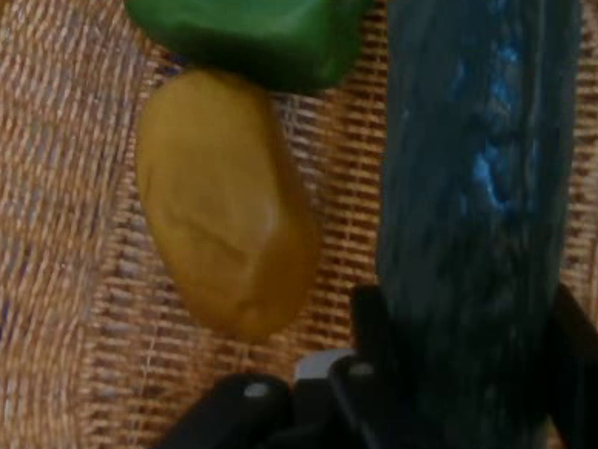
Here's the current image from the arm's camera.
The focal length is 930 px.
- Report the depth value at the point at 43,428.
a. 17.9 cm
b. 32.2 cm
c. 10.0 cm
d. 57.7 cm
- b. 32.2 cm
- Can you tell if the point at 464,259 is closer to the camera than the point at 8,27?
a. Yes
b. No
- a. Yes
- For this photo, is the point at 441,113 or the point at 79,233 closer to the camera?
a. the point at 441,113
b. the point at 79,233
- a. the point at 441,113
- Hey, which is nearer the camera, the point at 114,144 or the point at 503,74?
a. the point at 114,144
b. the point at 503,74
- b. the point at 503,74
